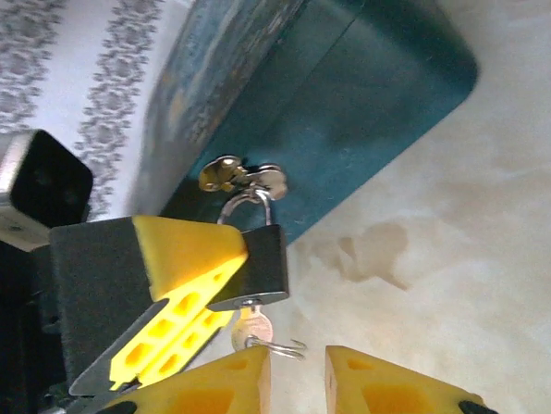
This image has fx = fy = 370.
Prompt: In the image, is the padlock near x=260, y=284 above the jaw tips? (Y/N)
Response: Y

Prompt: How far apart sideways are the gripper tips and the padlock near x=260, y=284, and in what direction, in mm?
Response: 14 mm left

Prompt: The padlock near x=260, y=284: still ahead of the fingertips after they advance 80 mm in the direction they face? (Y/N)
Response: N

